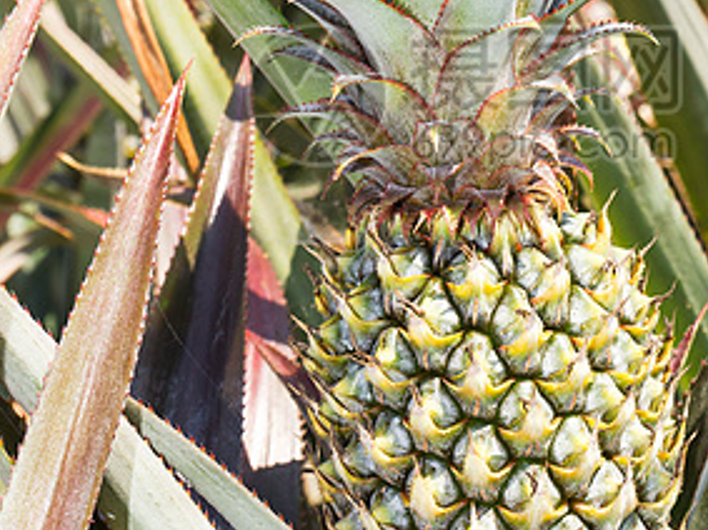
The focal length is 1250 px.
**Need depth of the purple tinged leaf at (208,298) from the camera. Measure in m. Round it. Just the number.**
0.44

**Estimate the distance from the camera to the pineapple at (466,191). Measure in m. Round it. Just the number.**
0.37

